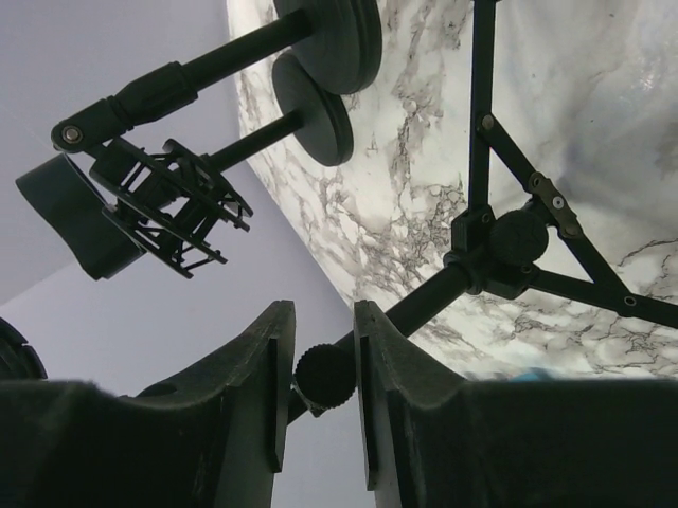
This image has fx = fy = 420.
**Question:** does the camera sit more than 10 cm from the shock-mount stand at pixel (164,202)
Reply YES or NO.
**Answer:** YES

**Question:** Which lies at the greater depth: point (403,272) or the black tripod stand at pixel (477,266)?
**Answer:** It's point (403,272).

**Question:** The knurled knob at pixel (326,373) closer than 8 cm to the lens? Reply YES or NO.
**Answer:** NO

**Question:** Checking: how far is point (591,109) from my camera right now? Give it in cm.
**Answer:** I'd estimate 16.7 cm.

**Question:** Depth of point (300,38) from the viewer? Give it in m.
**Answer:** Approximately 0.275 m.

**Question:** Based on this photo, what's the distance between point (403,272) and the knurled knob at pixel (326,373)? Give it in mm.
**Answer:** Looks like 308 mm.

